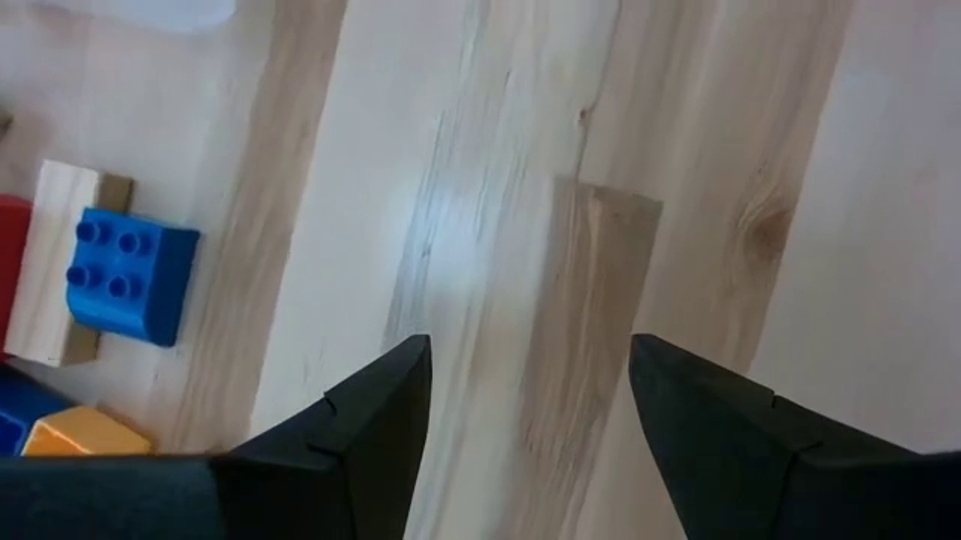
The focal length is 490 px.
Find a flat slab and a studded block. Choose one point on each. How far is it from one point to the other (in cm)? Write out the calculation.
Flat slab: pixel (59, 261), depth: about 17.9 cm
Studded block: pixel (132, 278), depth: about 17.1 cm
Offset in the image plane: about 3.4 cm
Depth offset = 17.9 - 17.1 = 0.8 cm
Total distance = sqrt(offset in the image plane^2 + depth offset^2) = sqrt(3.4^2 + 0.8^2) = 3.5 cm
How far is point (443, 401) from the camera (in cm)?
18.2
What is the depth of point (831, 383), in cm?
16.9
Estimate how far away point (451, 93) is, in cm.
17.9
